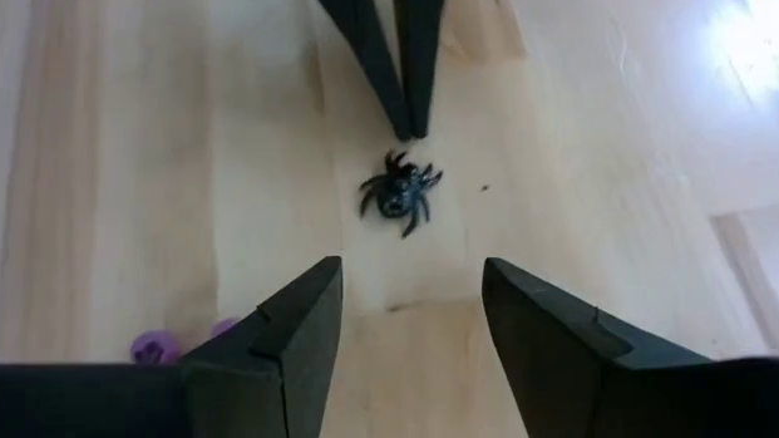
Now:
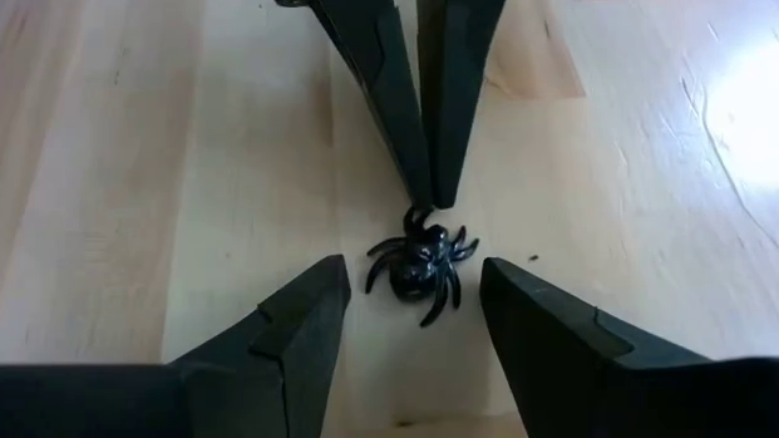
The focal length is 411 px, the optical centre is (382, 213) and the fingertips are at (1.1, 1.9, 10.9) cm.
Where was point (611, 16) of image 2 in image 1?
out of view
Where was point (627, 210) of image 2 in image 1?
[558, 145]
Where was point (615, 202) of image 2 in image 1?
[548, 140]
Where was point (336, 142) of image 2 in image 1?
[327, 102]
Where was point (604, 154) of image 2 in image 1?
[541, 102]
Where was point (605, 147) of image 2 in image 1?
[542, 96]
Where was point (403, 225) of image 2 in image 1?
[384, 164]
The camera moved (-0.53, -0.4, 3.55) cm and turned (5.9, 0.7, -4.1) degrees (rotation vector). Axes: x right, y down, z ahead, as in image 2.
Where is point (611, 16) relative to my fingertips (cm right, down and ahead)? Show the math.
Same point in image 1: out of view, so can't triangulate
Depth ~ 13.7 cm
Right of the camera = (x - centre x) * depth / focal length = (611 - 382) * 13.7 / 411 = 7.6 cm
Down from the camera = (y - centre y) * depth / focal length = (16 - 213) * 13.7 / 411 = -6.6 cm
Offset = (right, down, depth) - fingertips = (7.6, -6.6, 13.7) - (1.1, 1.9, 10.9) = (6.5, -8.5, 2.8) cm
Is that point where the fingertips would close? no
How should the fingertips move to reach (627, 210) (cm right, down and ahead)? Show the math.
Same point in image 1: (558, 145)
Lens distortion: small
Without the rotation = (558, 145) rotated by (-5.9, -0.7, 4.1) degrees = (553, 200)
Disparity in x = 553 - 627 = -74 px
Pixels from centre = 553 - 382 = 171 px
Depth = (focal length * move right - pixels from centre * move ahead) / disparity = (411 * (-0.53) - 171 * 3.55) / (-74) = (-217.83 - 607.05) / (-74) = -824.88 / (-74) = 11.1 cm
Right of the camera = (x - centre x) * depth / focal length = (627 - 382) * 11.1 / 411 = 6.6 cm
Down from the camera = (y - centre y) * depth / focal length = (210 - 213) * 11.1 / 411 = -0.1 cm
Offset = (right, down, depth) - fingertips = (6.6, -0.1, 11.1) - (1.1, 1.9, 10.9) = (5.5, -2.0, 0.2) cm
Is that point where the fingertips would close? no
